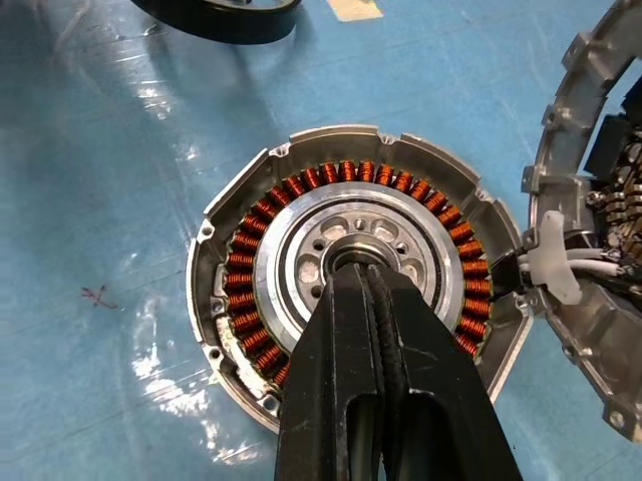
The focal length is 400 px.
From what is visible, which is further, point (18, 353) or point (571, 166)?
point (18, 353)

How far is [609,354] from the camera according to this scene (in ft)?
0.29

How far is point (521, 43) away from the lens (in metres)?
0.23

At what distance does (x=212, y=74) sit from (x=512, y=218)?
0.15 metres

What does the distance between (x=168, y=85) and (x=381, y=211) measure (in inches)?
5.20

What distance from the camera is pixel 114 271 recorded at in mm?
150

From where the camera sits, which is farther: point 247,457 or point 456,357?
point 247,457

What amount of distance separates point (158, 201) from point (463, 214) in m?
0.12

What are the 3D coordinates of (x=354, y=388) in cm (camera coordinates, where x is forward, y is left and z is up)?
(5.7, -0.5, -2.1)

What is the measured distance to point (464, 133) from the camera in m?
0.19

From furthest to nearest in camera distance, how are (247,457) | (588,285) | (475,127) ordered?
(475,127)
(247,457)
(588,285)

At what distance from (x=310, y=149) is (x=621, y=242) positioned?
8.7cm

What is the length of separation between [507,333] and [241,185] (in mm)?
88

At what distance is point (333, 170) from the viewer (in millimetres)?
130

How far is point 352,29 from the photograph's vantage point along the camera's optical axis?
0.22 metres

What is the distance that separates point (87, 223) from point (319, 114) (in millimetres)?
113

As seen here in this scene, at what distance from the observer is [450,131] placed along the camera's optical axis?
194 mm

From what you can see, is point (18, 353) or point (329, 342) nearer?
point (329, 342)

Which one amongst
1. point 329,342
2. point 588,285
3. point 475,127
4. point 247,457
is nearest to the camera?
point 329,342

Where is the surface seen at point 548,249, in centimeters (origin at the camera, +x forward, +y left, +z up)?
(10.3, -6.1, -0.2)

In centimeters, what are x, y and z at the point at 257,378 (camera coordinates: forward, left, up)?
(10.5, 1.6, -3.7)

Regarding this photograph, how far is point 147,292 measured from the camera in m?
0.15

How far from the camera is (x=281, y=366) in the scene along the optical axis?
10.9cm
